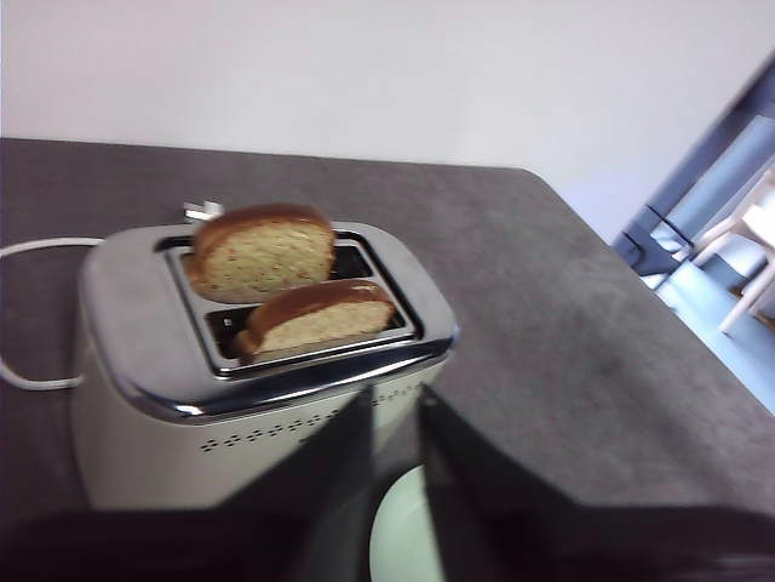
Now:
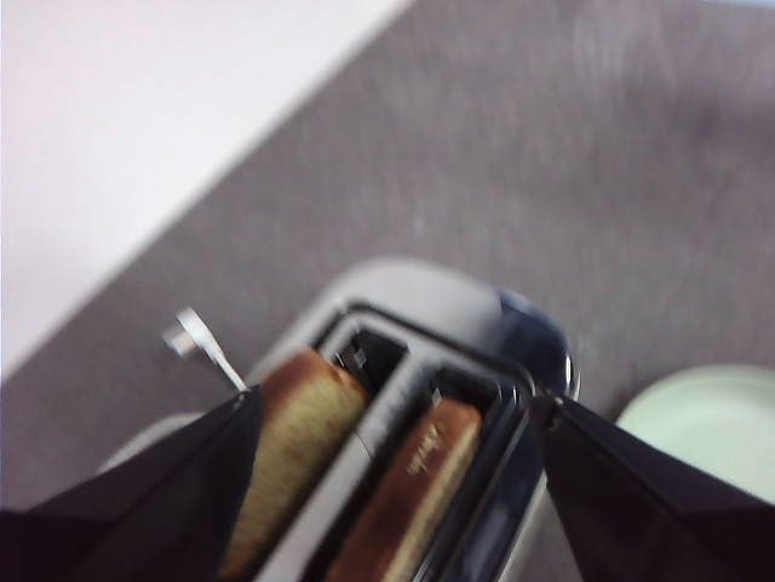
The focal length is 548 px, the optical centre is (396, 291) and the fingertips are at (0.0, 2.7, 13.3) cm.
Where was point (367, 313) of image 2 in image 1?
[362, 245]
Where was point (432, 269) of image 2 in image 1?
[413, 257]
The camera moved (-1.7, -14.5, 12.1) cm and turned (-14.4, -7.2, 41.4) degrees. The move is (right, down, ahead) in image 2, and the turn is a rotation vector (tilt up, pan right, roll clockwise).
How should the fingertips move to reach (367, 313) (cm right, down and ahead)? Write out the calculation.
Match in image 1: (362, 245)
Lens distortion: small
Without the rotation = (362, 245) rotated by (14.4, 7.2, -41.4) degrees = (353, 125)
Parallax in y = 125 − 313 = -188 px
Pixels from centre = 125 − 291 = -166 px
Depth = (focal length × move down − pixels from centre × move ahead) / parallax = (548 × (-14.5) − (-166) × 12.1) / (-188) = (-7946 − (-2008.6)) / (-188) = -5937.4 / (-188) = 31.6 cm
Right of the camera = (x − centre x) × depth / focal length = (367 − 396) × 31.6 / 548 = -1.7 cm
Down from the camera = (y − centre y) × depth / focal length = (313 − 291) × 31.6 / 548 = 1.3 cm
Offset = (right, down, depth) − fingertips = (-1.7, 1.3, 31.6) − (0.0, 2.7, 13.3) = (-1.7, -1.4, 18.3) cm
Is that point where the fingertips would close? no
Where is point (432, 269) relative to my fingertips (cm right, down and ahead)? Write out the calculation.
Match in image 1: (413, 257)
Lens distortion: small
Without the rotation = (413, 257) rotated by (14.4, 7.2, -41.4) degrees = (401, 97)
Parallax in y = 97 − 269 = -172 px
Pixels from centre = 97 − 291 = -194 px
Depth = (focal length × move down − pixels from centre × move ahead) / parallax = (548 × (-14.5) − (-194) × 12.1) / (-172) = (-7946 − (-2347.4)) / (-172) = -5598.6 / (-172) = 32.6 cm
Right of the camera = (x − centre x) × depth / focal length = (432 − 396) × 32.6 / 548 = 2.1 cm
Down from the camera = (y − centre y) × depth / focal length = (269 − 291) × 32.6 / 548 = -1.3 cm
Offset = (right, down, depth) − fingertips = (2.1, -1.3, 32.6) − (0.0, 2.7, 13.3) = (2.1, -4.0, 19.3) cm
Is that point where the fingertips would close? no
